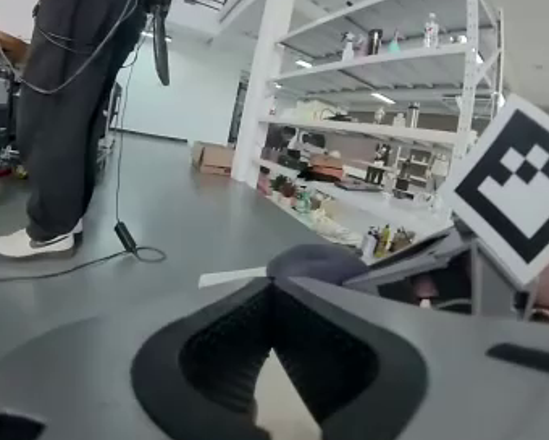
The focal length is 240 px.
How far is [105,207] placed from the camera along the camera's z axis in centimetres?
121.4

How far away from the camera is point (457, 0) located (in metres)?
0.817

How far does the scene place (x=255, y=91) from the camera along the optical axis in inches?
88.21

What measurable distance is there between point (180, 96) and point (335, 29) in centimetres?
435.6

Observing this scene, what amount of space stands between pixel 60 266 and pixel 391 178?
74.47 inches

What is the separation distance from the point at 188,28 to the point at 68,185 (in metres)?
4.647

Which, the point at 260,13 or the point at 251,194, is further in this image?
the point at 260,13

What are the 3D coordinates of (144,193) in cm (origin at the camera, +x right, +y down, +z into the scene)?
(-91.2, -15.6, 159.3)

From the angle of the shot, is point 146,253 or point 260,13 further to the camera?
point 260,13

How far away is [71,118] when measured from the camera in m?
0.555

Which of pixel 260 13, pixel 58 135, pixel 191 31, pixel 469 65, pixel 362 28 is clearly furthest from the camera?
pixel 191 31

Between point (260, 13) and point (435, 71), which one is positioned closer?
point (435, 71)

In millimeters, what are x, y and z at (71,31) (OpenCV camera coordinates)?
(-580, -488, 421)

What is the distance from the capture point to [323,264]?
23.4 cm

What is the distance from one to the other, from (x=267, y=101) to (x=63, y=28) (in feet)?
6.816

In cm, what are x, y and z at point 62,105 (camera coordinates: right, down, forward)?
(-62.6, -29.4, 51.7)

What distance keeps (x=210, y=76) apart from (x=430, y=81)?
4.989 metres

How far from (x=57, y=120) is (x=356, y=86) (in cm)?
204.6

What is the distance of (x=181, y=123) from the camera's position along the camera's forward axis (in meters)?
5.049

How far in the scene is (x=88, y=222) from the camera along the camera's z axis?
1016 mm

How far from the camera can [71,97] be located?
0.527 meters

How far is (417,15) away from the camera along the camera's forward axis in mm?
1083

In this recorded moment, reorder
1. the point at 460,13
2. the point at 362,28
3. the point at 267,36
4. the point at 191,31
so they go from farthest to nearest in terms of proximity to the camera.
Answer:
the point at 191,31 > the point at 267,36 > the point at 362,28 > the point at 460,13
